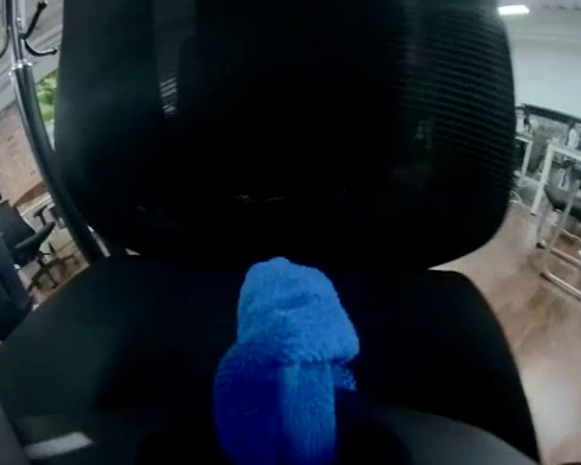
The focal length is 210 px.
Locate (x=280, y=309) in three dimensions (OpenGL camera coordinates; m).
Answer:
(-0.004, -0.029, -0.077)

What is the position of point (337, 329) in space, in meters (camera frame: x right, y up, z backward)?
(0.019, -0.037, -0.075)

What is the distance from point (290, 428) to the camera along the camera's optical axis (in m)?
0.050

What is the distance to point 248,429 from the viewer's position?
0.169 ft

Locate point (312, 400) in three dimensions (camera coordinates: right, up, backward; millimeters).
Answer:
(8, -55, -56)

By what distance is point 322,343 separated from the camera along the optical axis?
6.7 centimetres

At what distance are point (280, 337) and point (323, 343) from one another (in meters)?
0.016

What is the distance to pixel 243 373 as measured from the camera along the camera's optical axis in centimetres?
5.9

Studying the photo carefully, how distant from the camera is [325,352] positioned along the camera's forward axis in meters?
0.065

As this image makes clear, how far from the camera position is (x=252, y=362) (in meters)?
0.060

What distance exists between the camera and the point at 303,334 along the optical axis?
6.7 cm

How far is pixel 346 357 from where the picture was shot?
2.72 inches

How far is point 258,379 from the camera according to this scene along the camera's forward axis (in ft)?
0.191
